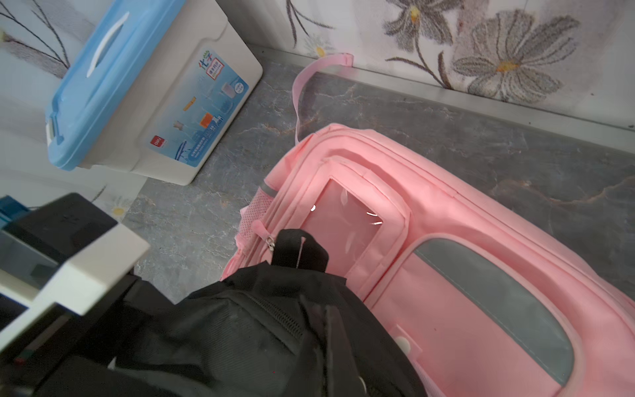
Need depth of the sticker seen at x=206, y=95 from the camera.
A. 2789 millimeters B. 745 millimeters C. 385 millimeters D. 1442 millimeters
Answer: C. 385 millimeters
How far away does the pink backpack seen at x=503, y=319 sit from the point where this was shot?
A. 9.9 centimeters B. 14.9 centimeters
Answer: B. 14.9 centimeters
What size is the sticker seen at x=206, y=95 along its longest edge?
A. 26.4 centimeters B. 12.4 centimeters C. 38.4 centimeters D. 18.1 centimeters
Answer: D. 18.1 centimeters
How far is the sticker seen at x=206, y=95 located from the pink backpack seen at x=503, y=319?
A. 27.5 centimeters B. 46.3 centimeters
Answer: B. 46.3 centimeters
